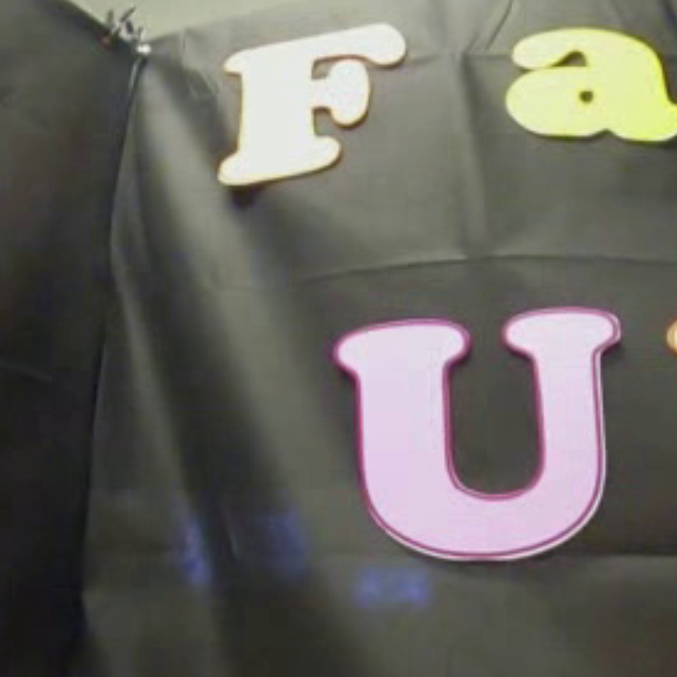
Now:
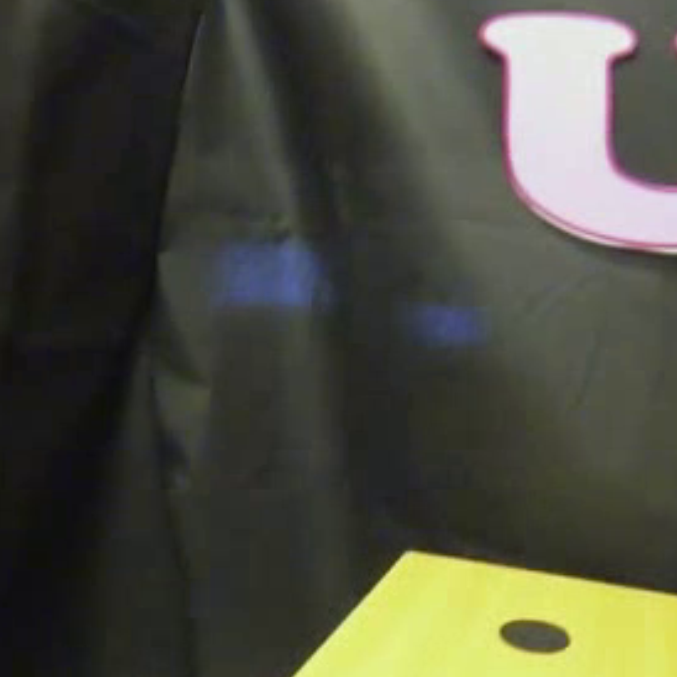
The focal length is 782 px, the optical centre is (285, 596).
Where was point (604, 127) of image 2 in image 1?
[443, 439]
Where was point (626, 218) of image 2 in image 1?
[469, 531]
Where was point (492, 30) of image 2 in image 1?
[345, 349]
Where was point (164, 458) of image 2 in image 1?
out of view
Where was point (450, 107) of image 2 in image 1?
[313, 437]
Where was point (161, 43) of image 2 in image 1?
[68, 389]
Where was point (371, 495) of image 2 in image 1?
out of view
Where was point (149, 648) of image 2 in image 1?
out of view
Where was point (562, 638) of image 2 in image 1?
out of view
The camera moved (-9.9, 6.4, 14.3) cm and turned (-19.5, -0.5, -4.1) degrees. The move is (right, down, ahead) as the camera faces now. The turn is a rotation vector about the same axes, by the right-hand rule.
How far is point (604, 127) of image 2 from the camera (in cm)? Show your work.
Match in image 1: (443, 439)
Lens distortion: too large to triangulate
Depth ≈ 56.8 cm
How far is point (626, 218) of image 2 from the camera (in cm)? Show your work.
Match in image 1: (469, 531)
Lens distortion: too large to triangulate
Depth ≈ 59.6 cm
